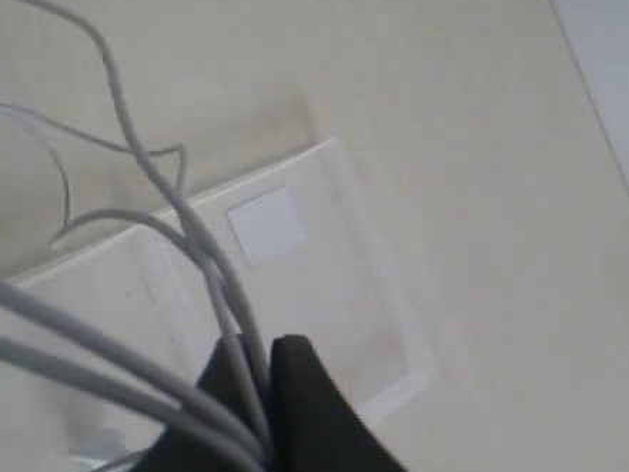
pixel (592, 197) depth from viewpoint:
41 centimeters
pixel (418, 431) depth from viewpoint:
31 centimeters
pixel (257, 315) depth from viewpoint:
28 centimeters
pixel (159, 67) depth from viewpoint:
27 centimeters
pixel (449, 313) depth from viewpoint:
34 centimeters
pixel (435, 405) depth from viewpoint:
32 centimeters
